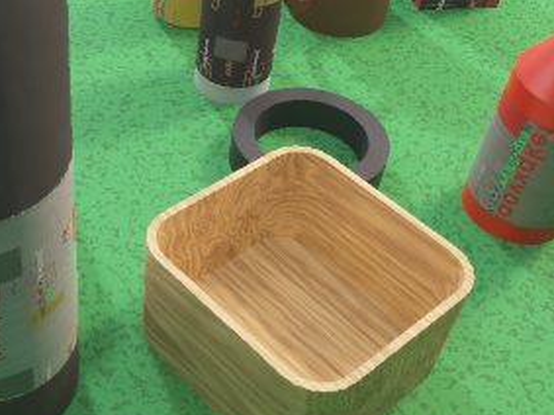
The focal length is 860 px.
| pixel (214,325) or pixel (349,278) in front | Pixel (214,325). |
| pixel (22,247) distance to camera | 13 inches. |
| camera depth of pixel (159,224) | 17 inches. |
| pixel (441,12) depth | 30 inches. |
